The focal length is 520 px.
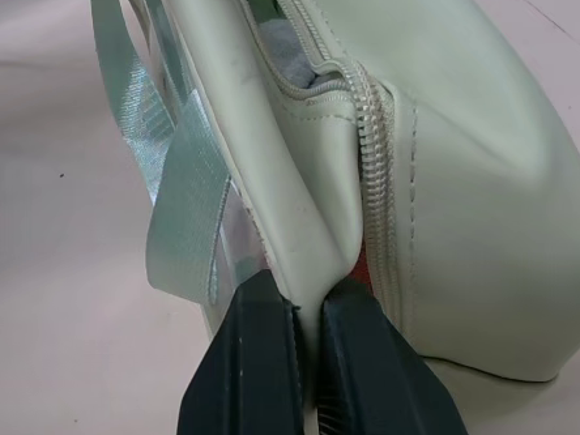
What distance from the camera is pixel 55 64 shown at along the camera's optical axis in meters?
0.331

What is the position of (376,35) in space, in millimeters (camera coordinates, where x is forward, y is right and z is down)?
(125, 20, -43)

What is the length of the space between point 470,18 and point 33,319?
0.212 m

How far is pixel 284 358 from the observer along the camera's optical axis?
0.216 feet

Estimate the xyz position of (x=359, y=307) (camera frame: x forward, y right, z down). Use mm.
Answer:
(75, 10, 13)

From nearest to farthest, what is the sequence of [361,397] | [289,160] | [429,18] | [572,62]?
[361,397] → [289,160] → [429,18] → [572,62]

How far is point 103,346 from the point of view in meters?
0.220

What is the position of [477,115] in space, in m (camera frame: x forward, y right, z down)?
(0.115, 0.040, -0.022)

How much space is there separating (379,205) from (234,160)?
30 mm

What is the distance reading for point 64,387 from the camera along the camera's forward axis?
211mm

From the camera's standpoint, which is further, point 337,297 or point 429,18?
point 429,18

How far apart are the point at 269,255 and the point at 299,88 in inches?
1.47

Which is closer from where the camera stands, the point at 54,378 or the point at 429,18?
the point at 429,18

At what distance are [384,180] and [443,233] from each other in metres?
0.020

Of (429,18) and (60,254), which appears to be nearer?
(429,18)

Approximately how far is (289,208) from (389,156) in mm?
26

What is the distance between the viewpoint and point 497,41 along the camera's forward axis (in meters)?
0.133

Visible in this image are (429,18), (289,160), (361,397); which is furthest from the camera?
(429,18)

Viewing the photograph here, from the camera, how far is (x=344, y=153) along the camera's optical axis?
3.62 inches

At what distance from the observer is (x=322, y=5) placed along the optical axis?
0.380 ft

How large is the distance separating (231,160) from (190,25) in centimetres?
2.6

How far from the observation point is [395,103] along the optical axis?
0.096 meters

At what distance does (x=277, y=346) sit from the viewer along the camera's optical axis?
0.220 ft
